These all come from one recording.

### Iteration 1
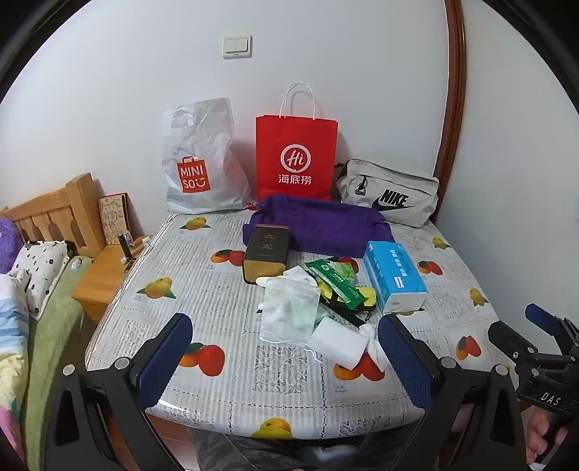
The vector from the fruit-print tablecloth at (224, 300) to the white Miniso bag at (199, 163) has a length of 35.0 cm.
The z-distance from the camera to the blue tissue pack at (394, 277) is 37.5 cm.
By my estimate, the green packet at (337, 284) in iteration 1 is 38.4 cm from the camera.

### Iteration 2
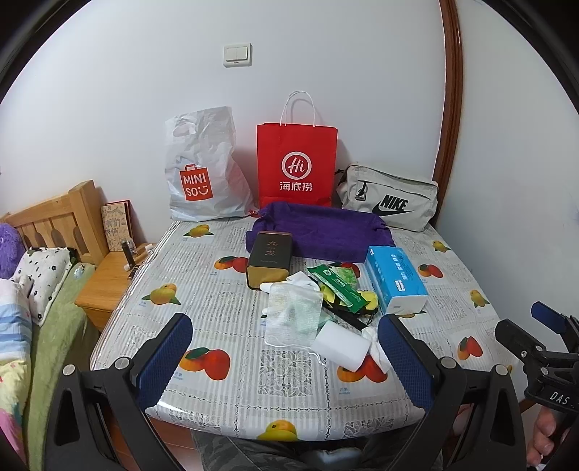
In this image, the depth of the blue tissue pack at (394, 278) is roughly 38.9 cm.

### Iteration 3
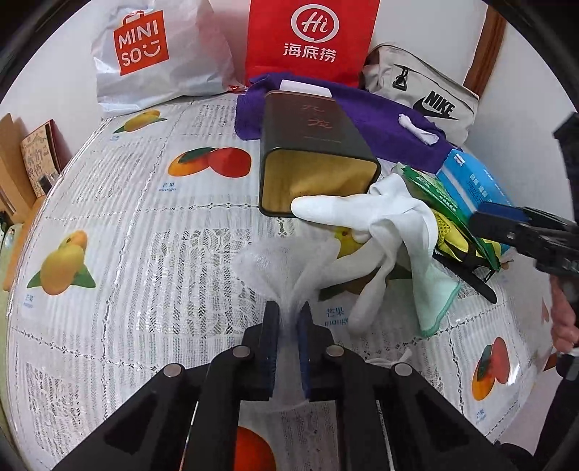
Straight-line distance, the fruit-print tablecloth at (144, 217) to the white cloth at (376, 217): 17.5 cm.
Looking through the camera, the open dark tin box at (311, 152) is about 12.3 cm away.
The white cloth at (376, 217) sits 13.6 cm from the camera.
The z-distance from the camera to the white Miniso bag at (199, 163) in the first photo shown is 50.3 cm.

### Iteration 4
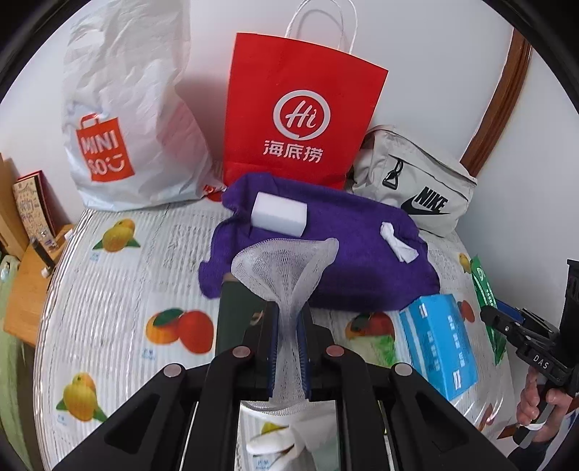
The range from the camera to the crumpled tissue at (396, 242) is 37.3 cm.
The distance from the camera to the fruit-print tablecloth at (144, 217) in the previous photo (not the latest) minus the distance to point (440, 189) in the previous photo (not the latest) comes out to -3.6 cm.
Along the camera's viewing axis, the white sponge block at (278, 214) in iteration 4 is 31.8 cm out.
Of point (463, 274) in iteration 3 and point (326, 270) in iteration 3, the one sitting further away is point (463, 274) in iteration 3.
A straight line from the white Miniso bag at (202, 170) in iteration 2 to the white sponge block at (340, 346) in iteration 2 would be 50.8 cm long.
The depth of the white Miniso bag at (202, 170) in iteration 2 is 51.9 cm.
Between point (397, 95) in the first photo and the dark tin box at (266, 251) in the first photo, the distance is 72.0 cm.
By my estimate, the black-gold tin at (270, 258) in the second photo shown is 41.5 cm from the camera.
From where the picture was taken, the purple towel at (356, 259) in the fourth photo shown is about 34.4 cm away.
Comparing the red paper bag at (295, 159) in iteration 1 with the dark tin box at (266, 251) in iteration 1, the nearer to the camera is the dark tin box.
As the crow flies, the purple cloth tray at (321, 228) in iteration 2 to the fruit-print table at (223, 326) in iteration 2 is 39.4 cm.
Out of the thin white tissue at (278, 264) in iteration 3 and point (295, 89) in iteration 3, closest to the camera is the thin white tissue at (278, 264) in iteration 3.
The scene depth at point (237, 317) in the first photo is 35.8 cm.
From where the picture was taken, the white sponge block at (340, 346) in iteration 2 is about 30.0 cm away.
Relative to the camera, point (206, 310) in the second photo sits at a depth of 38.1 cm.
